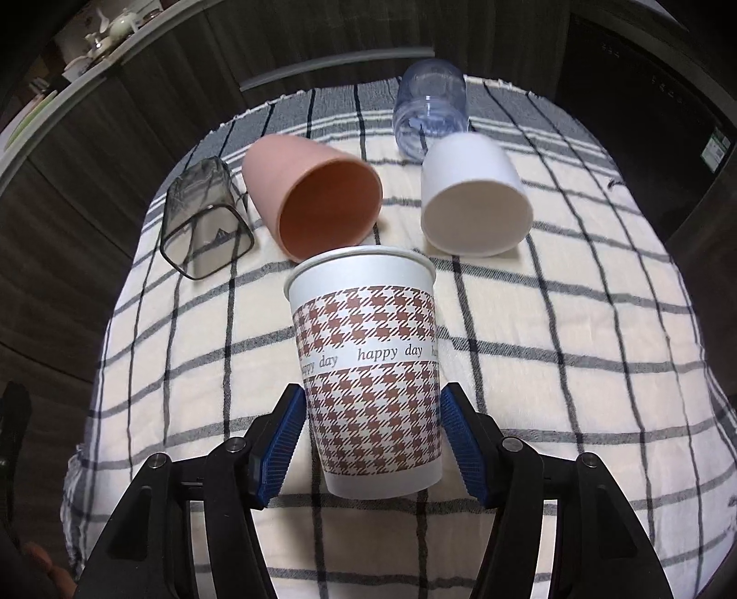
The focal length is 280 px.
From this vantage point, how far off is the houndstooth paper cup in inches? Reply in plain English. 3.8 inches or so.
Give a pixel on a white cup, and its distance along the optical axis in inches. 475,203, 5.4 inches
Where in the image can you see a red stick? This image doesn't seem to have a red stick in it.
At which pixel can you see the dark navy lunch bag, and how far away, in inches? I'd need a view that shows the dark navy lunch bag, and this one doesn't.
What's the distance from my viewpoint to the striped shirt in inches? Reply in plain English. I can't find the striped shirt in this picture.
